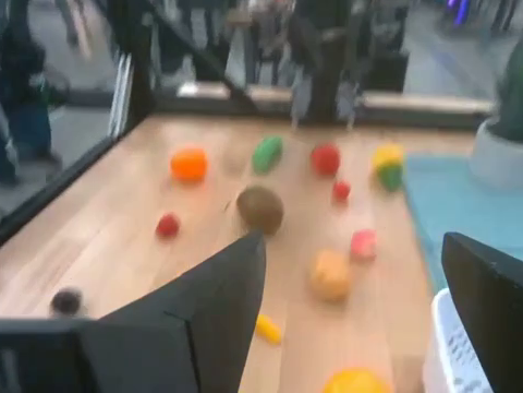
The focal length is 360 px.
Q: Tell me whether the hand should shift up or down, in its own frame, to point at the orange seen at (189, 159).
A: down
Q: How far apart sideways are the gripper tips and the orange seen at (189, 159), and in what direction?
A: left: 7.5 inches
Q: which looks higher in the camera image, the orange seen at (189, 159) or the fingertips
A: the orange seen at (189, 159)
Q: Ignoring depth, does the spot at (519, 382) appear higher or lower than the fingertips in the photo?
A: lower
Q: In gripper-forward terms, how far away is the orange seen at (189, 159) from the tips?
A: 15.4 inches
